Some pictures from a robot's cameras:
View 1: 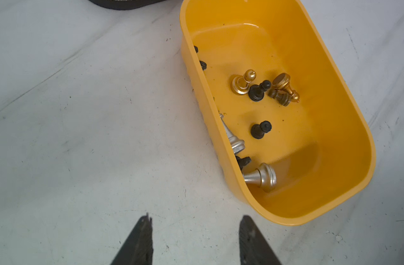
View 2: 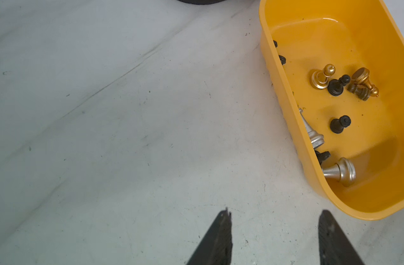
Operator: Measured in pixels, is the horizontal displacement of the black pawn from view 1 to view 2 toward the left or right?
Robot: right
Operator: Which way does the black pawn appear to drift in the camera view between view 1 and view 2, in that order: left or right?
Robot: right
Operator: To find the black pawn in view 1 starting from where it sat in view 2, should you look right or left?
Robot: left
